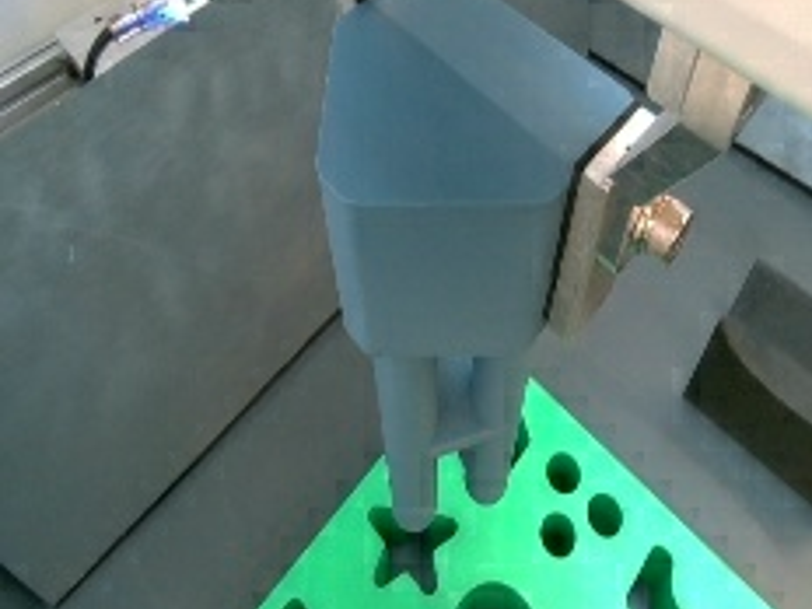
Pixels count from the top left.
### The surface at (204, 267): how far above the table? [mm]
76 millimetres

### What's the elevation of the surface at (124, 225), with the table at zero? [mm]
122 millimetres

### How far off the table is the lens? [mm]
374 millimetres

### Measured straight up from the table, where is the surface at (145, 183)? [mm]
128 millimetres

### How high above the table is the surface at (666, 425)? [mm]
0 millimetres

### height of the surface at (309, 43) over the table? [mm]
123 millimetres

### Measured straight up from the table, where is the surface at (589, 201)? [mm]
289 millimetres

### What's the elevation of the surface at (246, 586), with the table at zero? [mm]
0 millimetres

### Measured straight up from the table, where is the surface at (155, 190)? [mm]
122 millimetres

